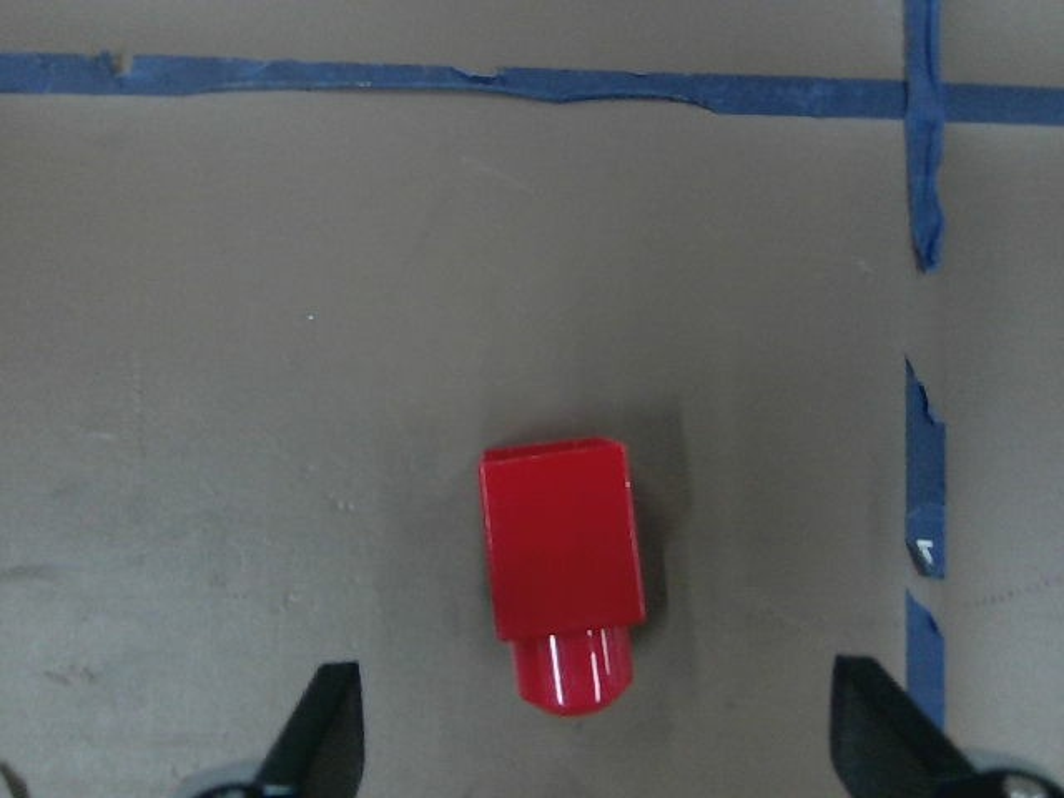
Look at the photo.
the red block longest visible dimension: 5.7 centimetres
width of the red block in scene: 3.0 centimetres
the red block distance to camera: 15.9 centimetres
